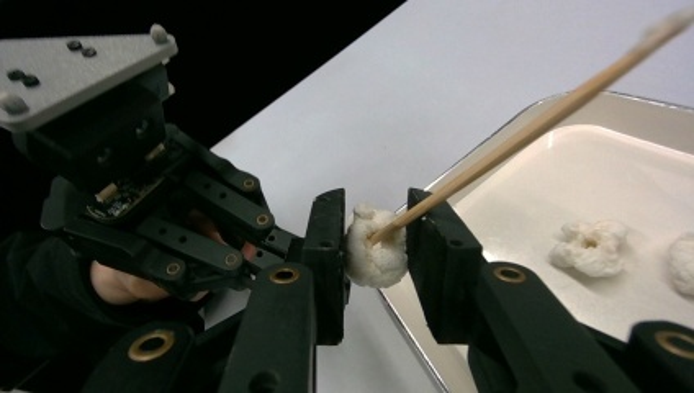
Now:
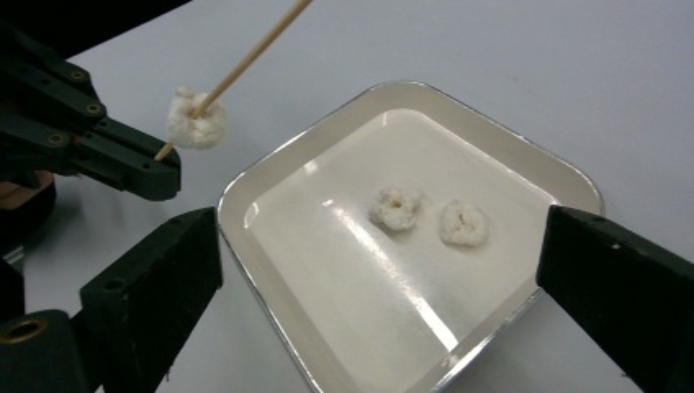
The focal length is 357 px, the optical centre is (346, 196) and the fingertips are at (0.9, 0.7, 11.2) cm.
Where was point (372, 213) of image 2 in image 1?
[556, 256]
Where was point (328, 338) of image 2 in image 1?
out of view
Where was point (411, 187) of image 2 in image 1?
[608, 220]
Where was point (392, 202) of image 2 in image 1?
[582, 240]
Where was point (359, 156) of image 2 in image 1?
[521, 188]
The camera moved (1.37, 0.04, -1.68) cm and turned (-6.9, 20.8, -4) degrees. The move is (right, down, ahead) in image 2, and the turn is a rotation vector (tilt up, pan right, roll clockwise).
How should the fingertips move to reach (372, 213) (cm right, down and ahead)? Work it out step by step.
Same point in image 1: (556, 256)
Lens distortion: small
With the camera's turn undone = (556, 256) rotated by (6.9, -20.8, 4) degrees = (403, 216)
Shift in x = 403 − 372 = 31 px
Pixels from centre = 403 − 346 = 57 px
Depth = (focal length × move right − pixels from centre × move ahead) ÷ shift = (357 × 1.37 − 57 × (-1.68)) ÷ 31 = (489.09 − (-95.76)) ÷ 31 = 584.85 ÷ 31 = 18.9 cm
Right of the camera = (x − centre x) × depth ÷ focal length = (372 − 346) × 18.9 ÷ 357 = 1.4 cm
Down from the camera = (y − centre y) × depth ÷ focal length = (213 − 196) × 18.9 ÷ 357 = 0.9 cm
Offset = (right, down, depth) − fingertips = (1.4, 0.9, 18.9) − (0.9, 0.7, 11.2) = (0.5, 0.2, 7.7) cm
Would closing now pinch that exact spot? no
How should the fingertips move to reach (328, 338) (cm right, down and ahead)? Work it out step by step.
Same point in image 1: out of view, so can't triangulate
Depth by eye ≈ 15.8 cm
Right of the camera = (x − centre x) × depth ÷ focal length = (328 − 346) × 15.8 ÷ 357 = -0.8 cm
Down from the camera = (y − centre y) × depth ÷ focal length = (338 − 196) × 15.8 ÷ 357 = 6.3 cm
Offset = (right, down, depth) − fingertips = (-0.8, 6.3, 15.8) − (0.9, 0.7, 11.2) = (-1.7, 5.6, 4.6) cm
Would closing now pinch that exact spot? no
